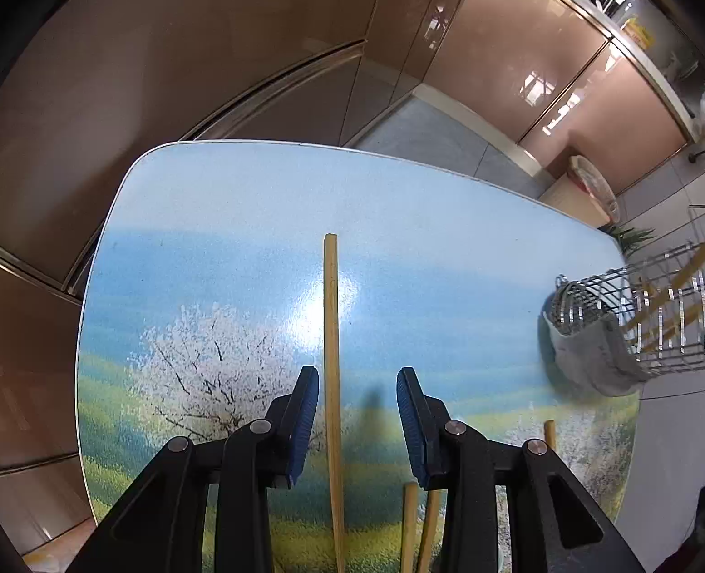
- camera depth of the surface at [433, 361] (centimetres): 16.7
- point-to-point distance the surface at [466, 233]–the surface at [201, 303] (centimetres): 19.2
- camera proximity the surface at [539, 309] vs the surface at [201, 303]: surface at [201, 303]
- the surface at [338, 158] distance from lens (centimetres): 19.8
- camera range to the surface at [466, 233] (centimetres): 20.1
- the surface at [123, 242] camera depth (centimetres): 14.7
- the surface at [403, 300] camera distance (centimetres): 17.4
